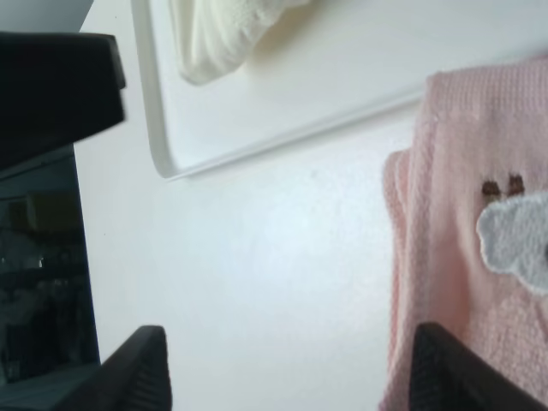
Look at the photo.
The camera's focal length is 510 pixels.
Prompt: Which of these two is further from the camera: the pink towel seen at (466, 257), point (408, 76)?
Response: point (408, 76)

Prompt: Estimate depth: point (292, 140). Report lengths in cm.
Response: 25.3 cm

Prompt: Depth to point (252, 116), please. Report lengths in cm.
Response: 28.0 cm

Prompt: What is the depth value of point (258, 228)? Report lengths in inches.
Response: 11.5 in

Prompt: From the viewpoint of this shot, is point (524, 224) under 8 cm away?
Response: no

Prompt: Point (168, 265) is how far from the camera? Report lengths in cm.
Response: 42.1 cm

